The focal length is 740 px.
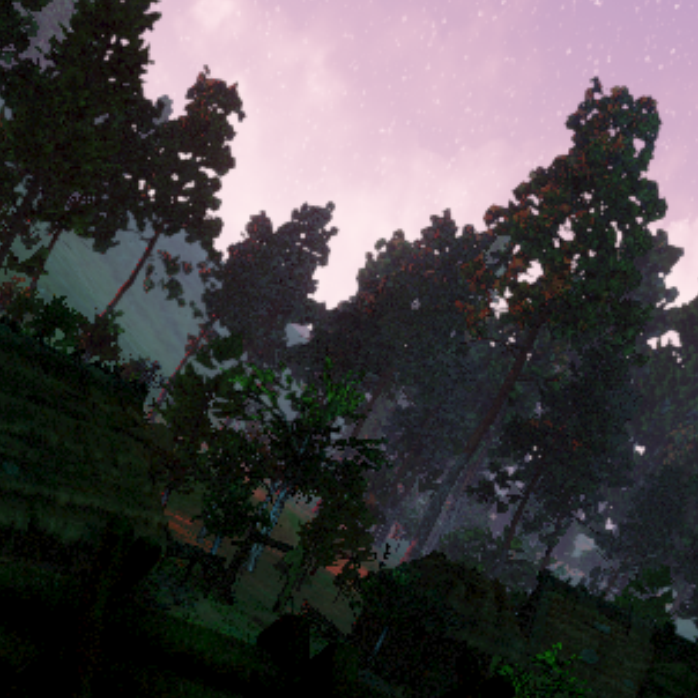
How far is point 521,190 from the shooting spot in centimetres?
8027

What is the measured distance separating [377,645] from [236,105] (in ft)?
173

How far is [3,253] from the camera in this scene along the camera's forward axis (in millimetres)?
57127

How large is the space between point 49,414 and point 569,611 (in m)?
31.2

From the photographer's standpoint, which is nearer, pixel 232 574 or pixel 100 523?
pixel 100 523

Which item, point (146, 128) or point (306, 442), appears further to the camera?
point (146, 128)

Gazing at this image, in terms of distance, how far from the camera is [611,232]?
240ft

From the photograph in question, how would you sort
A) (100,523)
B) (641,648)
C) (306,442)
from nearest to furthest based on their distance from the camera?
(100,523), (641,648), (306,442)

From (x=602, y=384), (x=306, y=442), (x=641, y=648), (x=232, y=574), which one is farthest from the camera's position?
(x=602, y=384)

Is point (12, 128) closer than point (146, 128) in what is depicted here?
Yes

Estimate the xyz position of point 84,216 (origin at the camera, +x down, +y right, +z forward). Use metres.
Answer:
(-9.82, -20.39, 57.64)

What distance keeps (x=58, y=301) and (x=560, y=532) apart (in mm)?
58148

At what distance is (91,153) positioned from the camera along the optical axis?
5747 centimetres

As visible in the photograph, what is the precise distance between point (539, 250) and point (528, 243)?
205 inches

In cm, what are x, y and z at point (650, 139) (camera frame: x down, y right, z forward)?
(-2131, 3141, 8260)

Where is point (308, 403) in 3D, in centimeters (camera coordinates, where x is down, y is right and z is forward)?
(365, -269, 4684)

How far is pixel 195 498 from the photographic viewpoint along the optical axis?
5769cm

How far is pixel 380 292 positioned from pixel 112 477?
56.7 metres

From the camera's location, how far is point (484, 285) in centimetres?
7591

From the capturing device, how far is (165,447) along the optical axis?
5855cm

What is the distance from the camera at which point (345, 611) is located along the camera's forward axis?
4874 cm

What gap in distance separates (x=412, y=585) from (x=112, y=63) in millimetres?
45168

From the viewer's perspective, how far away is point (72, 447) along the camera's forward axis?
2228 centimetres
